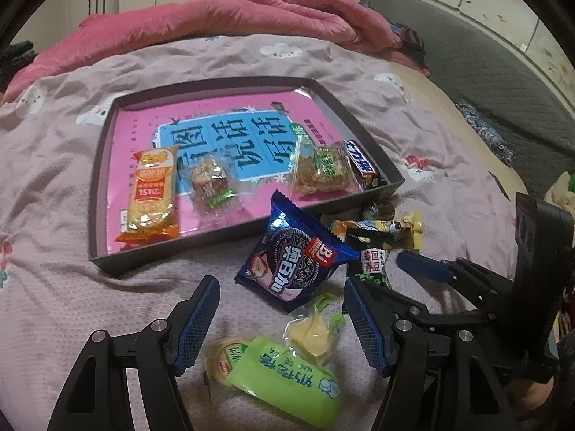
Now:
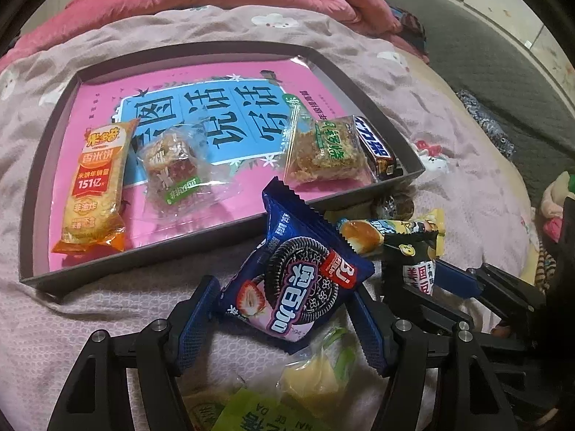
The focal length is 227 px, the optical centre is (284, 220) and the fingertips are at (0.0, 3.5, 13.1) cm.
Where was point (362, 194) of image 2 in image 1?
[350, 201]
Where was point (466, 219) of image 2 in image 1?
[448, 221]
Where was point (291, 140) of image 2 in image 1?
[296, 163]
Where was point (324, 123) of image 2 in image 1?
[320, 149]
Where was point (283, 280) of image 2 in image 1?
[279, 255]
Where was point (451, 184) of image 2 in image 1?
[434, 192]
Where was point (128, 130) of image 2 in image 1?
[174, 154]
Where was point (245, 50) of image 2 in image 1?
[257, 84]
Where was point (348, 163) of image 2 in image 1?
[339, 178]
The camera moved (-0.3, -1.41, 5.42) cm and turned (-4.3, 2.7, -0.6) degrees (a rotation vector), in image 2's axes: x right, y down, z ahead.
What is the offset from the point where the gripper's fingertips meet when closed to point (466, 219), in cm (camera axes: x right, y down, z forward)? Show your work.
In image 1: (448, 221)
Lens distortion: too large to triangulate
Depth by eye: about 19.9 cm
Right of the camera: about 21.1 cm
Down from the camera: about -0.1 cm
From the fingertips = (right, down, depth) - fingertips = (21.1, -0.1, 19.9) - (0.0, 3.5, 13.1) = (21.1, -3.6, 6.8) cm
Between the fingers? no
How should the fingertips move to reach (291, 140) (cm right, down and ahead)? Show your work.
In image 1: (296, 163)
Lens distortion: small
With the camera's turn undone = (296, 163) rotated by (4.3, -2.7, 0.6) degrees = (286, 145)
Shift in x = 286 - 291 = -5 px, too small to triangulate
Depth by eye: about 15.2 cm
Right of the camera: about 0.5 cm
Down from the camera: about -5.6 cm
From the fingertips = (right, down, depth) - fingertips = (0.5, -5.6, 15.2) - (0.0, 3.5, 13.1) = (0.5, -9.1, 2.1) cm
Between the fingers? no
